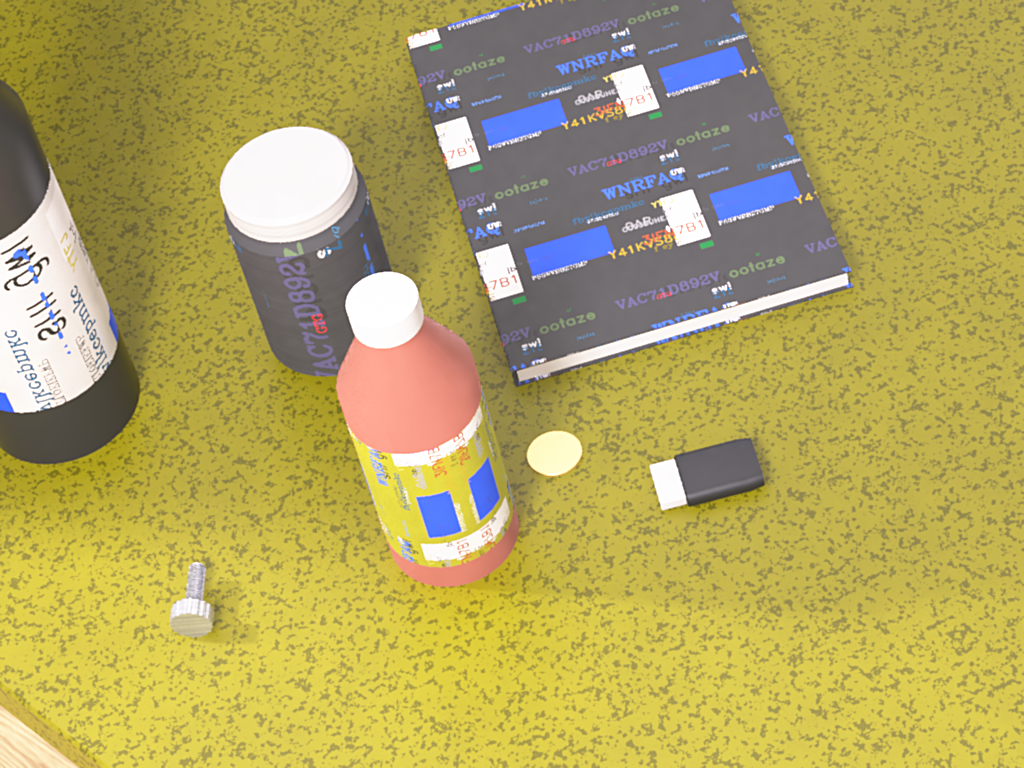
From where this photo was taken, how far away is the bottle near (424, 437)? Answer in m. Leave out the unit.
1.20
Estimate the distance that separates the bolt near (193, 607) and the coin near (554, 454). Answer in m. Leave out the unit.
0.18
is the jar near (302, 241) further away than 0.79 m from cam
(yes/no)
Yes.
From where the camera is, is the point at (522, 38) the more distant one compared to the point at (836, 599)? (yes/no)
Yes.
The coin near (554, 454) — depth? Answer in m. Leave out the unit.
1.32
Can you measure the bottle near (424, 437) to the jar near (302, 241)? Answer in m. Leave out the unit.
0.14
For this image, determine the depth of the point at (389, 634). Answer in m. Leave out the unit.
1.27
